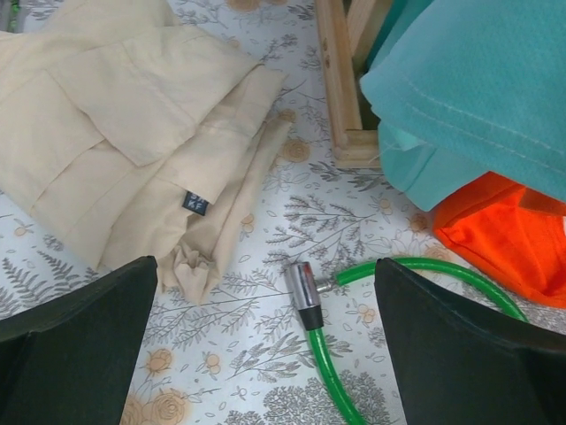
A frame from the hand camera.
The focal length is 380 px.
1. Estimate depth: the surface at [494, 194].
10.2 in
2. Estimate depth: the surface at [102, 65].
12.5 in
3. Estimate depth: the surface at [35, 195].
11.8 in
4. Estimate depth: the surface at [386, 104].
5.6 in
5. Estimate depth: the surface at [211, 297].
13.3 in
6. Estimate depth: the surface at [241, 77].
13.8 in
